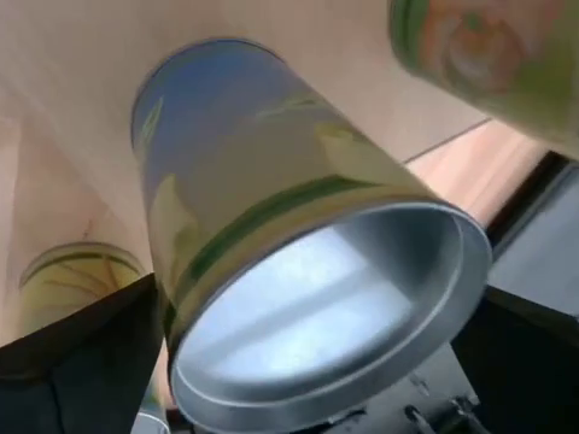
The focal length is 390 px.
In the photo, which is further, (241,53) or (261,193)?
(241,53)

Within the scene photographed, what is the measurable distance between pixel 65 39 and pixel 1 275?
0.149 m

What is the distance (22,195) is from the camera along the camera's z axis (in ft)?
0.583

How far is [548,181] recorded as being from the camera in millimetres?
310

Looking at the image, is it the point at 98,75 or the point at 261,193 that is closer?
the point at 261,193

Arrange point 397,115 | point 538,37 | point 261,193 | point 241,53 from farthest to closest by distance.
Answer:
point 397,115, point 241,53, point 538,37, point 261,193

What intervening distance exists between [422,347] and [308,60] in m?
0.105

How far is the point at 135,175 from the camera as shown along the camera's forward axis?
144mm

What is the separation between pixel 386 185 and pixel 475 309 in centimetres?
4.5

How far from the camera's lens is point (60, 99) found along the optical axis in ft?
0.392

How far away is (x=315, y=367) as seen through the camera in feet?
0.327

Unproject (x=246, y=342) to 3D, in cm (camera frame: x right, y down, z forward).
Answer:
(-1.0, 2.9, 9.0)

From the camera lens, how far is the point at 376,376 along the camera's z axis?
101 millimetres

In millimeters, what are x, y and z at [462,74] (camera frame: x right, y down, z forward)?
(53, -43, 120)

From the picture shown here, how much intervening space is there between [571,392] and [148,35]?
0.136 metres

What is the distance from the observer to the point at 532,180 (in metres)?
0.319

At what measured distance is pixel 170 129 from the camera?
101 mm

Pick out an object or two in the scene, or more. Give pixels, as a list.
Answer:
- blue can [287, 252]
